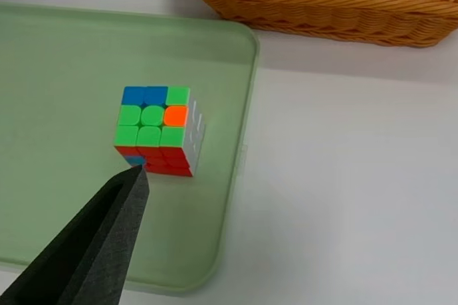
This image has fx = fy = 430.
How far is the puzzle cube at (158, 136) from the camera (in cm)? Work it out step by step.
True size ~ 7.4 cm
Opposite edges: (154, 172), (165, 86)
Size in the image = sqrt((165 - 154)**2 + (172 - 86)**2) = 87 px
Depth = focal length * true size / size in the image = 430 * 7.4 / 87 = 36.6 cm
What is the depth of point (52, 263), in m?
0.081
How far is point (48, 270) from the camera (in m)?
0.080
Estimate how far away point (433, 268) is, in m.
0.350
